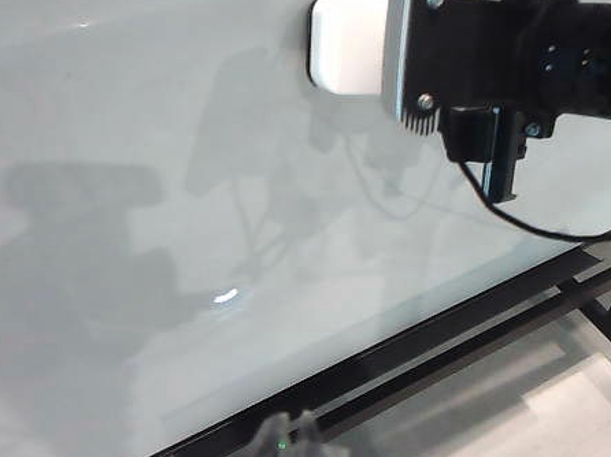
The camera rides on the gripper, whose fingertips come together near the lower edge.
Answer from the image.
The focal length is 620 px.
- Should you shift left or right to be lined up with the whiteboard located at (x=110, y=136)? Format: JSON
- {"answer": "left"}
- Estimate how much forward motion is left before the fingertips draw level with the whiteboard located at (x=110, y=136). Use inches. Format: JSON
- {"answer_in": 10.6}
